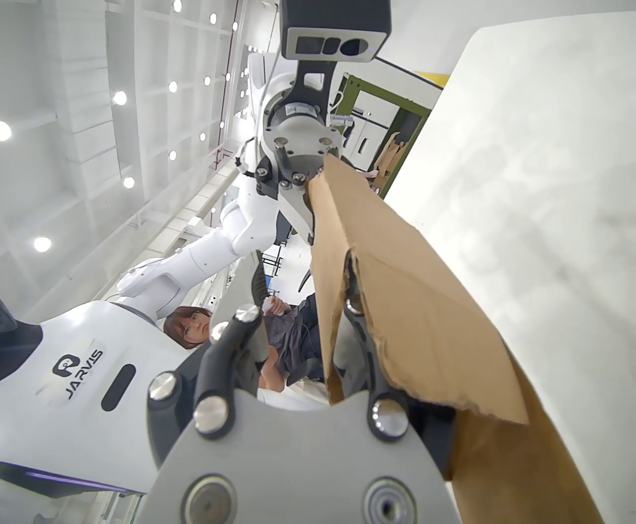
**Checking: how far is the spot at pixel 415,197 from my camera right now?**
498 millimeters

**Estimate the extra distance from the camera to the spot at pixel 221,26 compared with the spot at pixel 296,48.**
5452 millimeters

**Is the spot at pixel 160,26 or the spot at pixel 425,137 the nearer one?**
the spot at pixel 425,137

